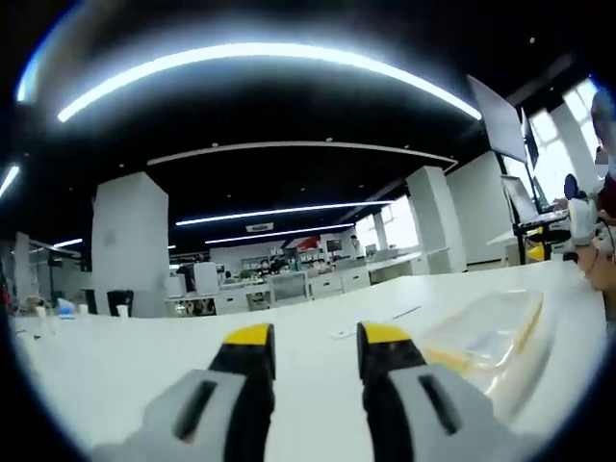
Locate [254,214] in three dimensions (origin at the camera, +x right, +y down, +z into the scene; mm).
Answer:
(-1372, -375, 4685)

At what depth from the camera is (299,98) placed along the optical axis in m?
2.01

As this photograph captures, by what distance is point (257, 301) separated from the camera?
2.37 metres

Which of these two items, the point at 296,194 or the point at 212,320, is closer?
the point at 212,320

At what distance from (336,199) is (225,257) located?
3266 mm

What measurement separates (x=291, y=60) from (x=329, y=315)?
2122 mm

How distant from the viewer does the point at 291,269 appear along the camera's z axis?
16.751 ft

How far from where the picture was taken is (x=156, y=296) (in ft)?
4.39

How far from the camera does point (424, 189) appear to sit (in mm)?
4086

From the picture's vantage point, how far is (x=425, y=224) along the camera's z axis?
419.1 centimetres

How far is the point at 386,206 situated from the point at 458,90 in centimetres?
423.3

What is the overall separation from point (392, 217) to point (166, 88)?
607.1 cm

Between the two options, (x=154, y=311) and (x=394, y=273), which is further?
(x=394, y=273)

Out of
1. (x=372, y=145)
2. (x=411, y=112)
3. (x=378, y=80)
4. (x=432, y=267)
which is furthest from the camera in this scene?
(x=432, y=267)

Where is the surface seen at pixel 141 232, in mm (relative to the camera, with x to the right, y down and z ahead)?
(-2383, 35, 2074)

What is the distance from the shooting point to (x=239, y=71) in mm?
1439

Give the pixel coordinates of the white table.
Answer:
(144,356)

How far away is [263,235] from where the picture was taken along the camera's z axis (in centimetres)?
527.5
